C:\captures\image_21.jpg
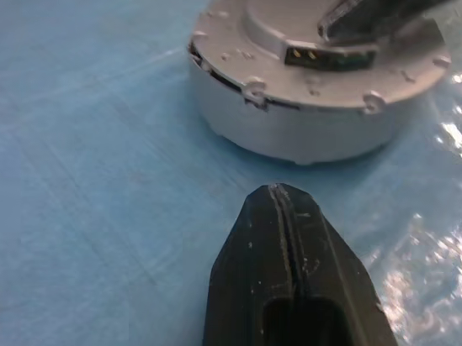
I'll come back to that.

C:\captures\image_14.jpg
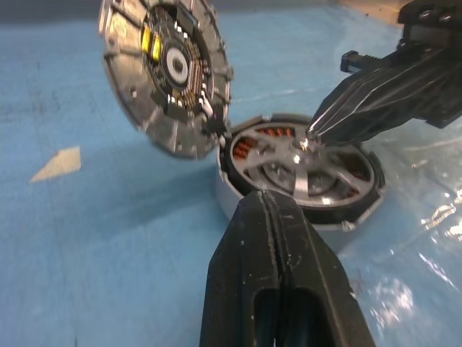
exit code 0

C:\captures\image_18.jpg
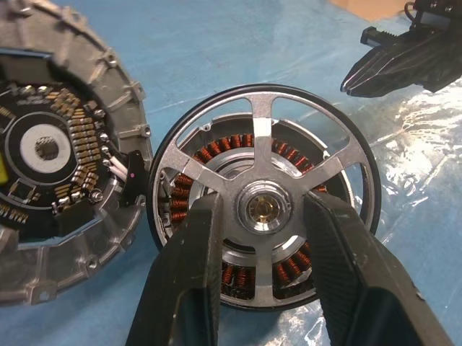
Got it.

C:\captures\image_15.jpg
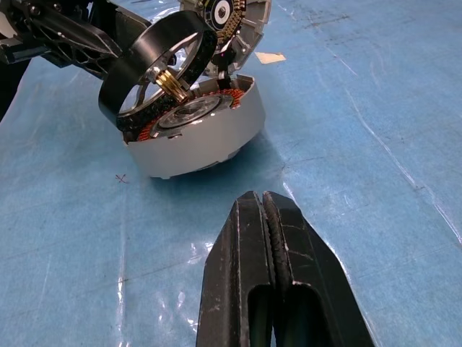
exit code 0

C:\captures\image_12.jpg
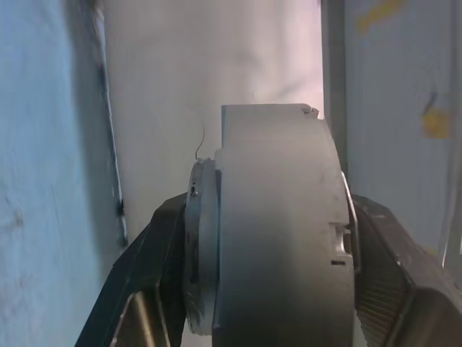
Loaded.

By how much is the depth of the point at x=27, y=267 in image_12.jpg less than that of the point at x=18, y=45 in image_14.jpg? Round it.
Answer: 0.08 m
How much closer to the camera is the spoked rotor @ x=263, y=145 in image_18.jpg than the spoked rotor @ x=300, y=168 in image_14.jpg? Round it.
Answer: 0.06 m
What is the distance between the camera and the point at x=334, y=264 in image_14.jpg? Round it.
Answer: 0.07 m
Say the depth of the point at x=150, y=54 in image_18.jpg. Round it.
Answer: 0.27 m
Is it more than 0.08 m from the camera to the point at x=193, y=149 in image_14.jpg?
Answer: Yep
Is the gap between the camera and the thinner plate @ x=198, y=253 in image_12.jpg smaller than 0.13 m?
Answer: Yep
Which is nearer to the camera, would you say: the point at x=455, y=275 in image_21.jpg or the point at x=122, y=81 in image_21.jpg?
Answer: The point at x=455, y=275 in image_21.jpg
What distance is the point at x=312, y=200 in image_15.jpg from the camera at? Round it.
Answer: 0.17 m
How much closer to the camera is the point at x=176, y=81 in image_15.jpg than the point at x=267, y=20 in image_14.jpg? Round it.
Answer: 0.32 m
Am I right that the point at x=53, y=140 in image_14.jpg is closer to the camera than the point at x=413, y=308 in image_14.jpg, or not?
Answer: Nope
